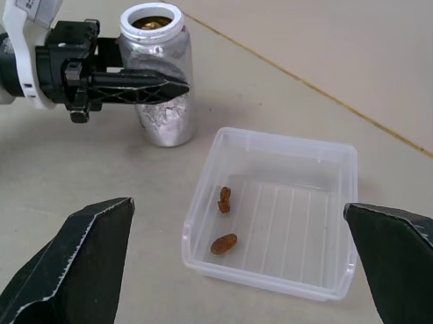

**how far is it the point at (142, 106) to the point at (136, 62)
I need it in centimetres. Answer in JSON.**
{"answer_cm": 3.9}

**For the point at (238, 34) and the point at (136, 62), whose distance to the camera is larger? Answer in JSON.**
{"answer": "point at (238, 34)"}

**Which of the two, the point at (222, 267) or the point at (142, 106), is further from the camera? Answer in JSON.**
{"answer": "point at (142, 106)"}

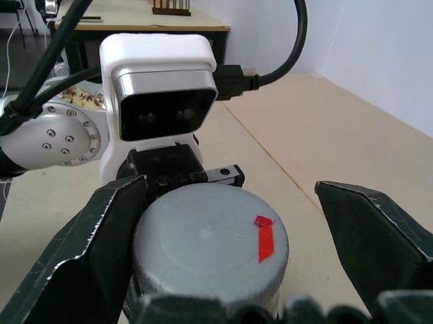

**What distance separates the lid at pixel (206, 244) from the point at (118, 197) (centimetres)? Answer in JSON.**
{"answer_cm": 2.9}

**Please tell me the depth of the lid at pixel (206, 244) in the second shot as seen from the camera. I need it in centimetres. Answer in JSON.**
{"answer_cm": 7.9}

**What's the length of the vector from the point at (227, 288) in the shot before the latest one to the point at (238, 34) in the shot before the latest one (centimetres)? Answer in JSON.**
{"answer_cm": 32.1}

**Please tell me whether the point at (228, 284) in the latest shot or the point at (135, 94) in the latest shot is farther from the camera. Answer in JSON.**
{"answer": "point at (135, 94) in the latest shot"}

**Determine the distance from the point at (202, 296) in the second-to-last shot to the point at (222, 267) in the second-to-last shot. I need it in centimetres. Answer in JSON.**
{"answer_cm": 2.5}

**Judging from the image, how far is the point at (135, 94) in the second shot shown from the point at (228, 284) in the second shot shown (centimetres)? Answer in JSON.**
{"answer_cm": 7.3}

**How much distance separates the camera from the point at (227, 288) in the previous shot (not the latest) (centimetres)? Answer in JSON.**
{"answer_cm": 23.8}

